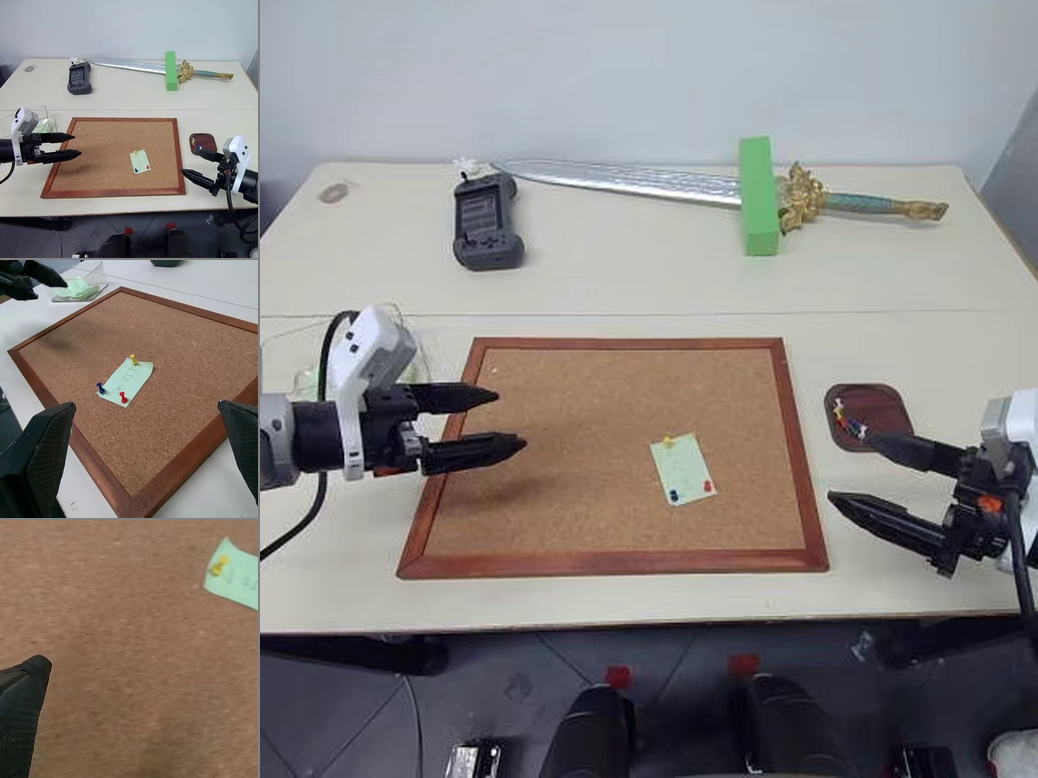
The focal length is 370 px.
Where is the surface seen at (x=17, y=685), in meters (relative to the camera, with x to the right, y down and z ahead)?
(-0.025, 0.008, 0.084)

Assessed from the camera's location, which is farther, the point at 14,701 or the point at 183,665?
the point at 183,665

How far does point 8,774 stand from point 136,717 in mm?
122

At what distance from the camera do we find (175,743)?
193mm

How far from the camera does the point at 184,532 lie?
27.1 centimetres

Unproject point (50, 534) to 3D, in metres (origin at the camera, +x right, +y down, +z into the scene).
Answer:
(-0.052, -0.077, 0.249)

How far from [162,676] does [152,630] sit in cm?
3.1

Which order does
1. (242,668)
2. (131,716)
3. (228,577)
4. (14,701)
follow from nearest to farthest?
(14,701) → (131,716) → (242,668) → (228,577)

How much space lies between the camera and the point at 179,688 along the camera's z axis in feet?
0.684

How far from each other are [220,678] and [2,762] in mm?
161

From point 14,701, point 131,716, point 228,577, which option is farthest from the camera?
point 228,577

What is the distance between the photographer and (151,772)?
18.5 centimetres

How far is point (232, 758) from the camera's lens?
193 mm

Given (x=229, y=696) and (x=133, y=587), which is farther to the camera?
(x=133, y=587)

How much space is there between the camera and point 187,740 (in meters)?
0.195

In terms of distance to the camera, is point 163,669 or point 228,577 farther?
point 228,577

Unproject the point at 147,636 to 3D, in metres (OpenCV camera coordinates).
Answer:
(0.011, -0.007, 0.222)

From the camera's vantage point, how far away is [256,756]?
0.195 meters

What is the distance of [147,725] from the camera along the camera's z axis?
0.642ft

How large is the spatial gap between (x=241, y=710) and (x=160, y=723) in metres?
0.048

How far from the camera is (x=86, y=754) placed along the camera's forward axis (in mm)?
183
